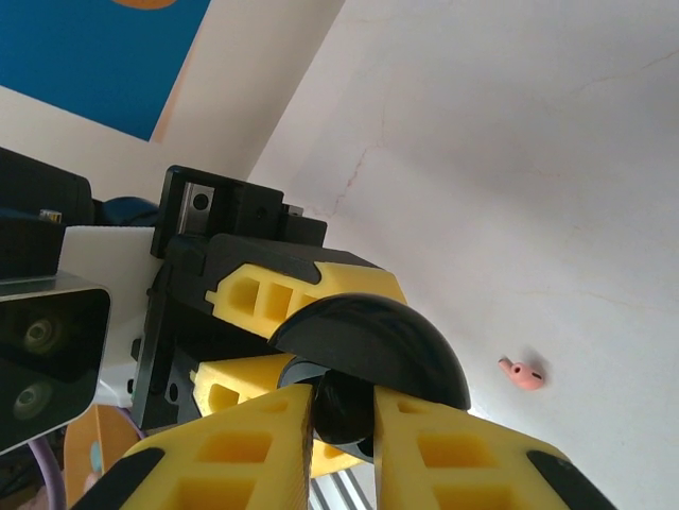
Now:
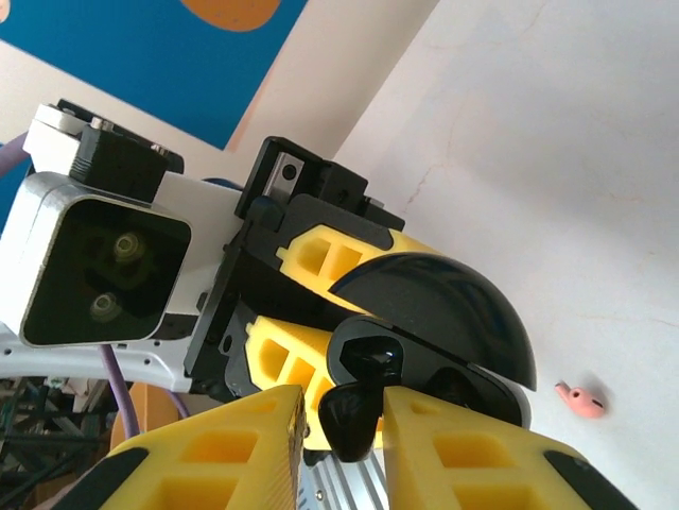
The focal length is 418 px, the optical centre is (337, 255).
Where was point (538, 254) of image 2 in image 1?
[475, 233]
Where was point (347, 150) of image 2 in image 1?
[280, 134]
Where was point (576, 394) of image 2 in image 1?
[517, 369]
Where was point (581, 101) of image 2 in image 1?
[506, 76]
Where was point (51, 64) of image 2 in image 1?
out of view
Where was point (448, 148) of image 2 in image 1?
[381, 128]
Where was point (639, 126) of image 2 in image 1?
[560, 102]
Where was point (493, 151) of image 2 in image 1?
[425, 130]
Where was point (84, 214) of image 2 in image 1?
moved
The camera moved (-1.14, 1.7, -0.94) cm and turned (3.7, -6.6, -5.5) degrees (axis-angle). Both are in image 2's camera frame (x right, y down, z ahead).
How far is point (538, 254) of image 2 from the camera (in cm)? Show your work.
Same point in image 1: (475, 233)
Lens distortion: small
Corrected for the turn = (475, 233) rotated by (-3.7, 6.6, 5.5) degrees = (531, 276)
Disparity in y = 276 - 254 = 22 px
Pixels from centre = 276 - 255 = 21 px
Depth = (focal length * move down - pixels from centre * move ahead) / disparity = (418 * 1.7 - 21 * (-0.94)) / 22 = (710.6 - (-19.74)) / 22 = 730.34 / 22 = 33.2 cm
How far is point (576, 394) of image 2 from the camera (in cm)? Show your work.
Same point in image 1: (517, 369)
Lens distortion: small
Corrected for the turn = (517, 369) rotated by (-3.7, 6.6, 5.5) degrees = (568, 427)
Disparity in y = 427 - 394 = 33 px
Pixels from centre = 427 - 255 = 172 px
Depth = (focal length * move down - pixels from centre * move ahead) / disparity = (418 * 1.7 - 172 * (-0.94)) / 33 = (710.6 - (-161.68)) / 33 = 872.28 / 33 = 26.4 cm
